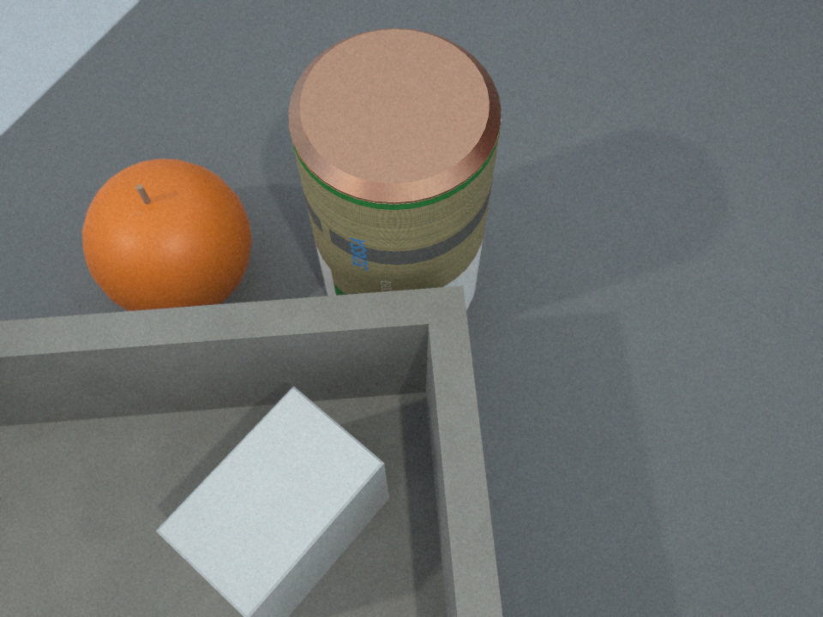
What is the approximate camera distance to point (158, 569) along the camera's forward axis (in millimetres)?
313

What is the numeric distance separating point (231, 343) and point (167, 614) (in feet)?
0.360

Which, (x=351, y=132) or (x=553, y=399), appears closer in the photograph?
(x=351, y=132)

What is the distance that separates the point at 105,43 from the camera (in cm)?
42.0

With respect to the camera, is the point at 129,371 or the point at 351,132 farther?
the point at 129,371

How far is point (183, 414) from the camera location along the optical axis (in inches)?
13.28

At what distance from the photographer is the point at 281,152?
1.288 feet

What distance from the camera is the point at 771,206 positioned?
0.379m

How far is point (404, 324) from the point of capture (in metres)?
0.275

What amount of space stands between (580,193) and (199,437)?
0.657 feet

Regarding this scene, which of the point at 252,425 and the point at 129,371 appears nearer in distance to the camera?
the point at 129,371

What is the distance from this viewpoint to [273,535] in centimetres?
26.0

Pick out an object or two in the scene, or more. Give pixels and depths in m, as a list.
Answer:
- can (396, 160): 0.245 m

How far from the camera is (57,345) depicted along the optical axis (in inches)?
10.72

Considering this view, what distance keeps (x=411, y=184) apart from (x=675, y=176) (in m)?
0.190

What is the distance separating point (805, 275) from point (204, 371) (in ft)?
0.850

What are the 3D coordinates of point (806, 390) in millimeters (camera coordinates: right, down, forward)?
(163, 34, 343)

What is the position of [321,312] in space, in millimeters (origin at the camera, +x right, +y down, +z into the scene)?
(-30, 1, 277)
